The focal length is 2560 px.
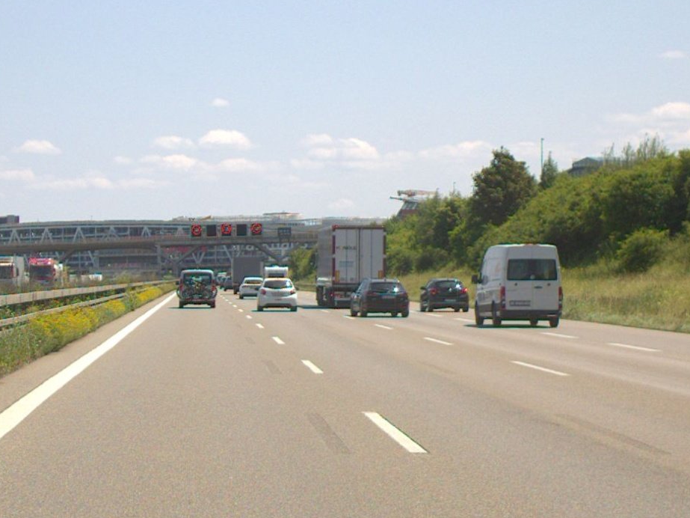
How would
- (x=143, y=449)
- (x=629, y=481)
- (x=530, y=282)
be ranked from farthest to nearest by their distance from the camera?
(x=530, y=282), (x=143, y=449), (x=629, y=481)

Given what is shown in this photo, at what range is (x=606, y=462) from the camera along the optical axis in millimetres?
20676

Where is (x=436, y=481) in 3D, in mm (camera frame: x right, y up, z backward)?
(674, -1625, -18850)

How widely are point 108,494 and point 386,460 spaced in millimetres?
3898

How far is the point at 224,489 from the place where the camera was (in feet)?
58.7

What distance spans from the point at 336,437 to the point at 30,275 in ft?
89.3

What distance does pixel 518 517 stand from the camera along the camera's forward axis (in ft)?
52.8

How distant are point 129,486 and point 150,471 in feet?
3.76

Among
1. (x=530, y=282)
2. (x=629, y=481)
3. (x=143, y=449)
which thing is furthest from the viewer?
(x=530, y=282)

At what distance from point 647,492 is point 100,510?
3919 mm

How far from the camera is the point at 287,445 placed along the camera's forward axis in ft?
74.0

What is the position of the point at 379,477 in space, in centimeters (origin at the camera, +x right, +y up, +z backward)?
(26, -163, -1919)

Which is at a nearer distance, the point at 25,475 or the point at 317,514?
the point at 317,514

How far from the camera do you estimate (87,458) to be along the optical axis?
823 inches

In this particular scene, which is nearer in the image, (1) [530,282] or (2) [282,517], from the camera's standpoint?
(2) [282,517]

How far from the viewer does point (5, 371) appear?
3475cm

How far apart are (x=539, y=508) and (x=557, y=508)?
0.12 m

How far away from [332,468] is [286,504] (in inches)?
123

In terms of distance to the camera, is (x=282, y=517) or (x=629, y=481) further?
(x=629, y=481)

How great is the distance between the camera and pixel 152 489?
17.8 m

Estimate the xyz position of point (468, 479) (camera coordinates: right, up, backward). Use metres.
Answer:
(0.92, -1.63, -19.12)

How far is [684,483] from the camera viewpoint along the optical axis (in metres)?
19.0

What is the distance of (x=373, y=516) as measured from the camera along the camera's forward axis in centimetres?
1604
